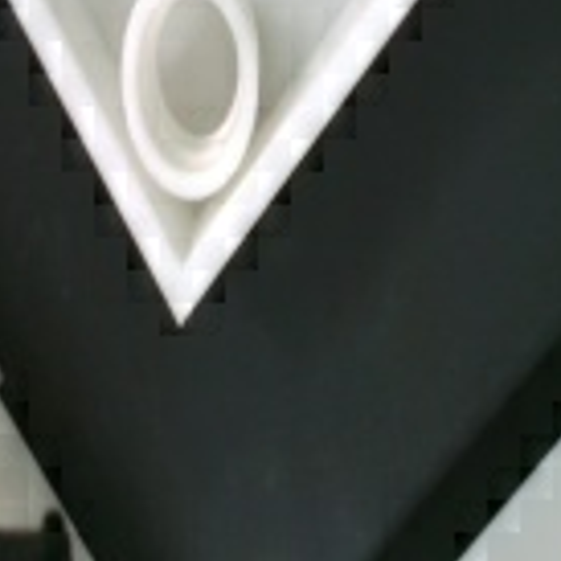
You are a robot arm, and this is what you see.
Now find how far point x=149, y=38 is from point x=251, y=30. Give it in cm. 2.8 centimeters.
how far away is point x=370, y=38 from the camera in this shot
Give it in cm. 15.7 centimeters.
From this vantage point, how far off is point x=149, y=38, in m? 0.172 meters.
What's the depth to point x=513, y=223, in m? 0.193 meters.
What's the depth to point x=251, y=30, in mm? 169 millimeters.
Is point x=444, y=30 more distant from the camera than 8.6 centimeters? Yes.
